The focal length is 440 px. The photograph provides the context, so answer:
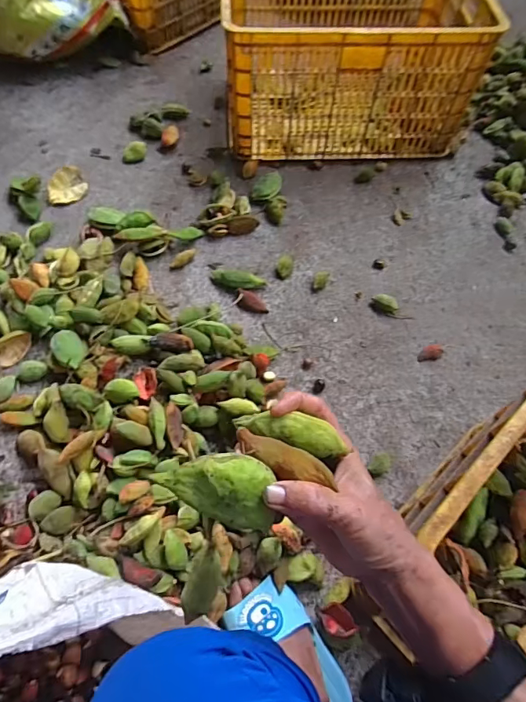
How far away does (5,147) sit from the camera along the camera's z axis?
1167 mm

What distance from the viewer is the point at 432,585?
0.32 metres

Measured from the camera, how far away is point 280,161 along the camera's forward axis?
3.870 ft

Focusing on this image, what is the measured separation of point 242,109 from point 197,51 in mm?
558

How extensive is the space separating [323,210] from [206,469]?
3.041 ft

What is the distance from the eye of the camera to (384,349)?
2.982 ft

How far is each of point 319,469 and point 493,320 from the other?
2.633 feet

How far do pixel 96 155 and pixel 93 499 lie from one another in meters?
0.91

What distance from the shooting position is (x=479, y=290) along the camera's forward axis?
99.5 centimetres

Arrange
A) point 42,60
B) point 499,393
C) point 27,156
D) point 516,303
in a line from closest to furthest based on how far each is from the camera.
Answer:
point 499,393 < point 516,303 < point 27,156 < point 42,60

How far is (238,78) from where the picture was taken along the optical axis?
3.255 ft

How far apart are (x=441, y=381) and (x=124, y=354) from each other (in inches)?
24.55

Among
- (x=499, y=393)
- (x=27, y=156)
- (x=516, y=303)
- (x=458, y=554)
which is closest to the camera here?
(x=458, y=554)

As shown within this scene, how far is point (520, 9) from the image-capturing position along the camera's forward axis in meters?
1.57

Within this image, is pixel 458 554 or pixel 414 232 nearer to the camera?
pixel 458 554

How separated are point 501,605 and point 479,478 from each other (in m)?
0.29

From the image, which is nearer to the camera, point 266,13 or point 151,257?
point 151,257

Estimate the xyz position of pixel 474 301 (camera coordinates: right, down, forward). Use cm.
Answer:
(47.0, -11.1, 98.2)

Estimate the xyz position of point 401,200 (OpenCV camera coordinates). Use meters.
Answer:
(0.351, -0.381, 1.120)

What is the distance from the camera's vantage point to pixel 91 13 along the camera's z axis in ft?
4.15

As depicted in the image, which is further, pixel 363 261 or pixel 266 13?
pixel 266 13

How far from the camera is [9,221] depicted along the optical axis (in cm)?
106.5

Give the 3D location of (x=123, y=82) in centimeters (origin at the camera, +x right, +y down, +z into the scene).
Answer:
(-42.2, -81.4, 133.8)
